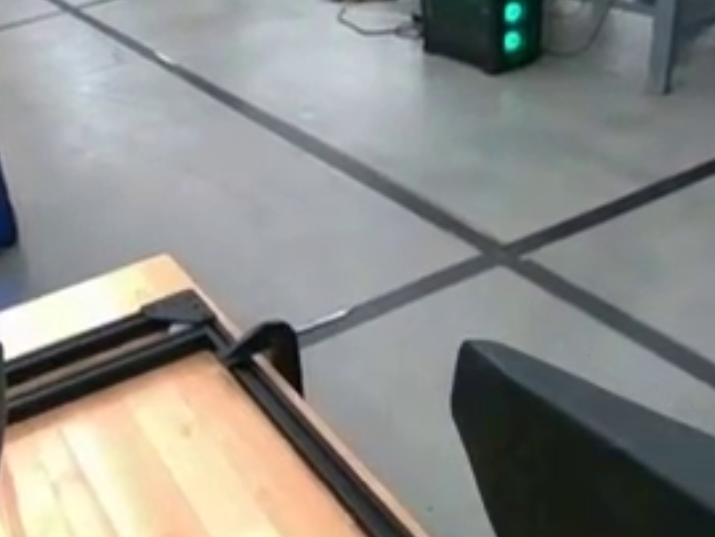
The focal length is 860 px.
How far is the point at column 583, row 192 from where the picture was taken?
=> 2.8 m
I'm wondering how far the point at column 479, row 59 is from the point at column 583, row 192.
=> 1.1 m
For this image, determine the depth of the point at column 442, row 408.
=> 2.0 m
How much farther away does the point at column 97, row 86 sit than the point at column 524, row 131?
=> 0.6 m
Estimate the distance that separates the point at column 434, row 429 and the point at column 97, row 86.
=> 2.6 m
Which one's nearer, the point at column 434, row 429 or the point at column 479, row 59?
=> The point at column 434, row 429
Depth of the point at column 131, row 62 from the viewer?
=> 4.1 m
